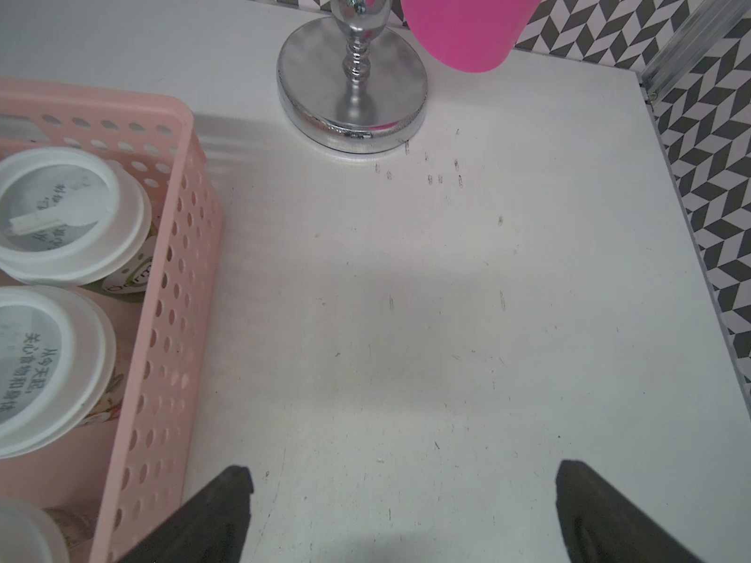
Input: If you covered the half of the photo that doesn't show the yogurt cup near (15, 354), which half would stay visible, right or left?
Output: left
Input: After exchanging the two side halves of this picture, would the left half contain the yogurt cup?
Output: no
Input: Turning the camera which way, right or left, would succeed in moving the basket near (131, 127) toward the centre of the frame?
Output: left
